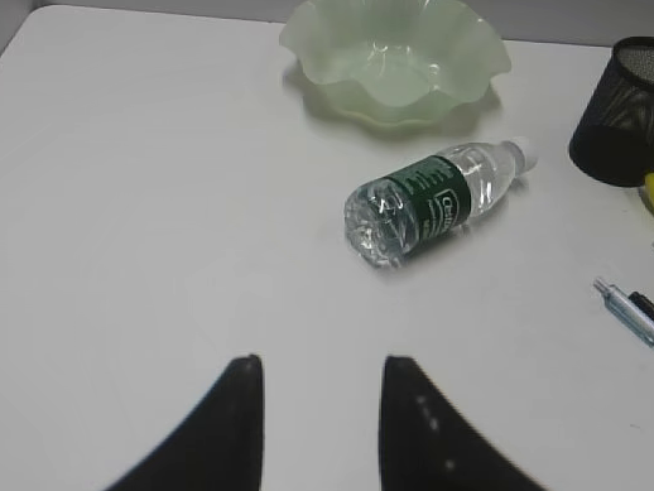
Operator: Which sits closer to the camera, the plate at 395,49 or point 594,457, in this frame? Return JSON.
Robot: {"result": "point 594,457"}
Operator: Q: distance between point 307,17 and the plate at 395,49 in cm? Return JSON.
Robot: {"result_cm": 10.0}
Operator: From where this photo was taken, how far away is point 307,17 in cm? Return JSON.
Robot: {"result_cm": 63.3}
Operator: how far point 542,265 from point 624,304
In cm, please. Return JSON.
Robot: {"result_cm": 6.2}
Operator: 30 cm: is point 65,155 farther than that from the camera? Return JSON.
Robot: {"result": true}
